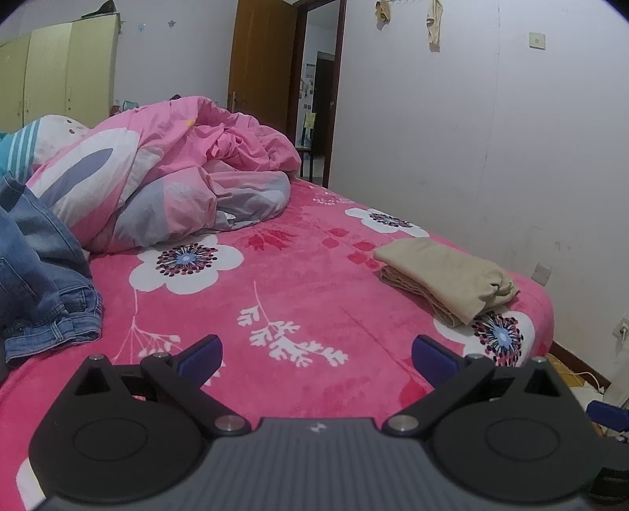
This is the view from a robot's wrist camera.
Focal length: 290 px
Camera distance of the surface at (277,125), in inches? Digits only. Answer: 100.4
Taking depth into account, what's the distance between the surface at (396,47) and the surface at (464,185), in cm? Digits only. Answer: 99.3
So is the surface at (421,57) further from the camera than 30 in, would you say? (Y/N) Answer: Y.
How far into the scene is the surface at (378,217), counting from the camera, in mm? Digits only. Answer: 875
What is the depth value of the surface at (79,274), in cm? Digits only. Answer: 38.4
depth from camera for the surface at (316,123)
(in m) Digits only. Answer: 3.356
